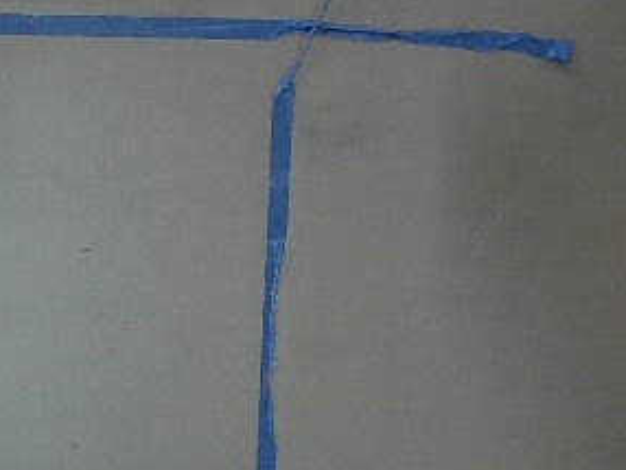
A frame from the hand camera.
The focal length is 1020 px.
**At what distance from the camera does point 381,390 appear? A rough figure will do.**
Approx. 515 millimetres

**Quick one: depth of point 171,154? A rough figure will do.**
Approx. 480 millimetres

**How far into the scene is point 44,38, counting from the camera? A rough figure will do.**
Approx. 462 millimetres

